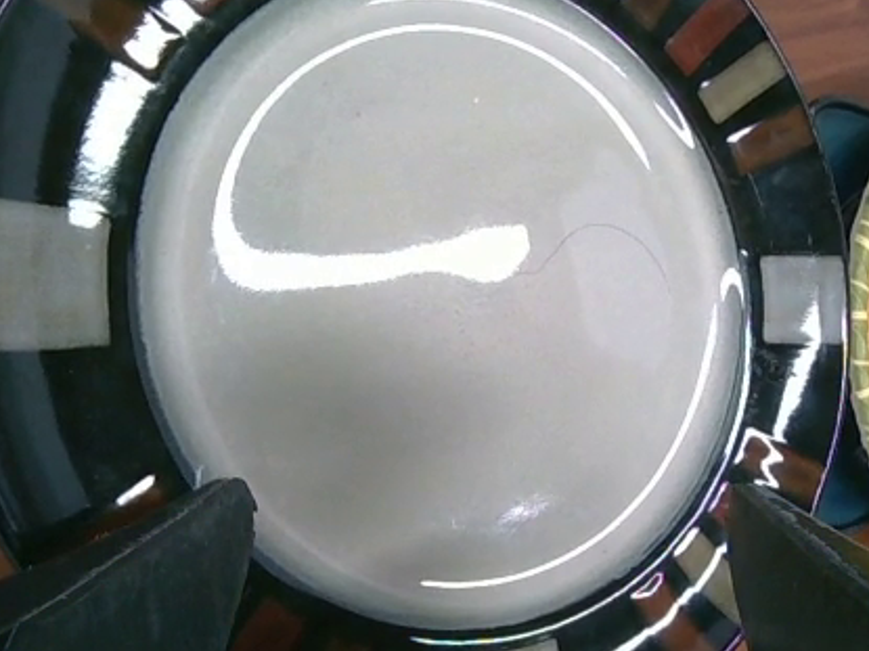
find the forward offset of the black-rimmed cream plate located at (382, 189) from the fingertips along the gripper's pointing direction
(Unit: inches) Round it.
3 in
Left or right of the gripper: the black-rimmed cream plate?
left
